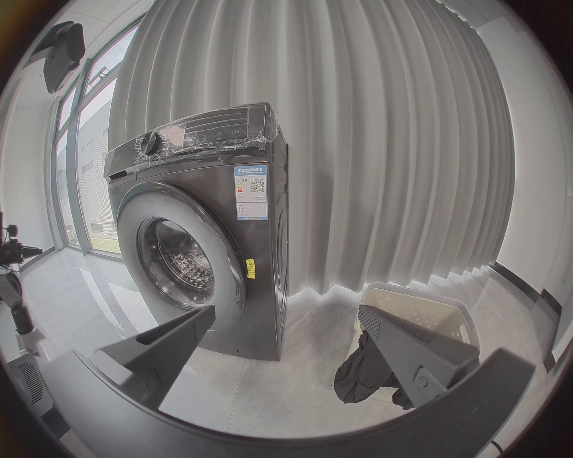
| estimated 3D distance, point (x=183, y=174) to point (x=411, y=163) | 37 inches |
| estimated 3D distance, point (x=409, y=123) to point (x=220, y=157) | 35 inches |
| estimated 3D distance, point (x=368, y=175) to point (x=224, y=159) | 27 inches |
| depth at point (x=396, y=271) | 35 inches |
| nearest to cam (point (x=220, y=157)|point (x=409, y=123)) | point (x=220, y=157) |
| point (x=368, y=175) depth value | 27 inches |
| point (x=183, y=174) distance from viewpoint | 12 inches |
